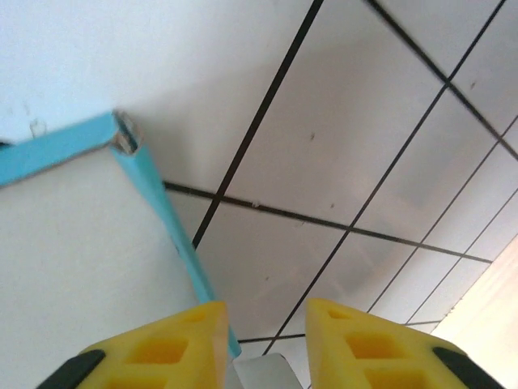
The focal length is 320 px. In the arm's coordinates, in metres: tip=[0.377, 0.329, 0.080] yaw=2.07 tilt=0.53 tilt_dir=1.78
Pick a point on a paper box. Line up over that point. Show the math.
Paper box: pixel (73, 243)
Going straight down, the gripper lands at: (191, 206)
Gap right in the image ~ -0.047 m
Gap up in the image ~ -0.001 m
Image right, in the arm's axes = (cos(yaw), sin(yaw)) = (cos(2.07), sin(2.07)) = (-0.479, 0.878)
Image up, in the arm's axes = (-sin(yaw), cos(yaw)) = (-0.878, -0.479)
Move = gap right * image right + gap up * image up = -0.047 * (-0.479, 0.878) + (-0.001) * (-0.878, -0.479) = (0.023, -0.041) m
New position = tip + move = (0.377, 0.329) + (0.023, -0.041) = (0.400, 0.288) m
Length of the move = sqrt(0.023**2 + (-0.041)**2) = 0.047 m
Already lined up (within 0.02 m)? 0.047 >= 0.02, so no
